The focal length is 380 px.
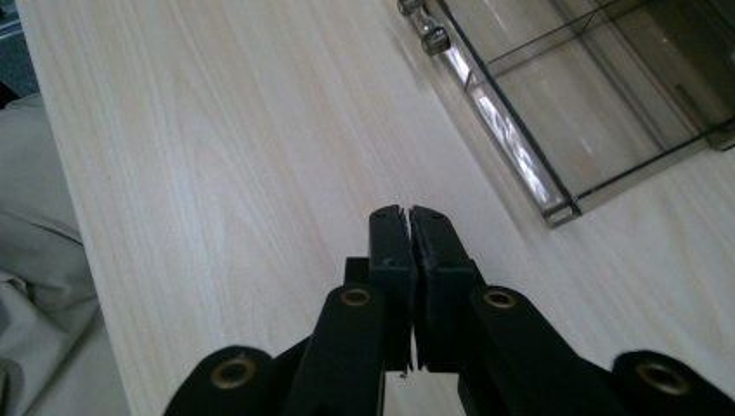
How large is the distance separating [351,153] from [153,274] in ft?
0.358

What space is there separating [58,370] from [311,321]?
22.0 centimetres

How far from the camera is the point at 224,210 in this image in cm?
18.1

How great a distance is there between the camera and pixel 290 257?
0.573 feet

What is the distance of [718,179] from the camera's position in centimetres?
17.5

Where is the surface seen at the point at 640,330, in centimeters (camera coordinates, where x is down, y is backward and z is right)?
(5.3, -16.1, 11.8)

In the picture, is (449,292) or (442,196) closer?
(449,292)

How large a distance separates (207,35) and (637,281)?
24.6 centimetres

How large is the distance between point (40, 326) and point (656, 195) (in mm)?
378

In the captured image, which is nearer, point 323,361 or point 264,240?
point 323,361

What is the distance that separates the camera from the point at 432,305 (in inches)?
2.90

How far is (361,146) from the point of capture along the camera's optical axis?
0.186 meters

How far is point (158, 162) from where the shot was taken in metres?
0.188

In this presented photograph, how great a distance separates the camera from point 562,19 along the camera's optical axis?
7.75 inches

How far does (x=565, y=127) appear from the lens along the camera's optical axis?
0.600 feet

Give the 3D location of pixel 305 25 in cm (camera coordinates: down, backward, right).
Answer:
(-9.9, -20.4, -3.3)

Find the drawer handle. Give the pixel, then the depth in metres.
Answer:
[422, 26], 0.182 metres

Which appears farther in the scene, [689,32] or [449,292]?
[689,32]
